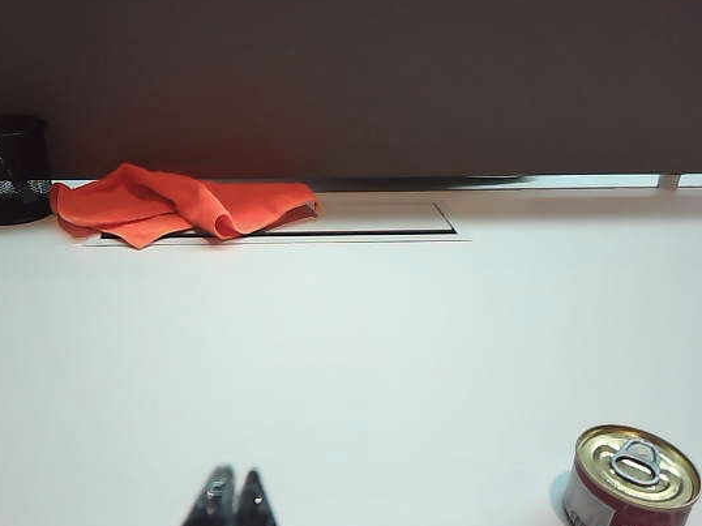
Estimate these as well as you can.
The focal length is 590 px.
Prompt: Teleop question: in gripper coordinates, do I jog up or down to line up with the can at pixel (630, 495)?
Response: The gripper should go down.

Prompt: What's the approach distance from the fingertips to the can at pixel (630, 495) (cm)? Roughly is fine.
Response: 12 centimeters more.

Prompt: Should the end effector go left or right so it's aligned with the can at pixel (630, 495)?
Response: Right!

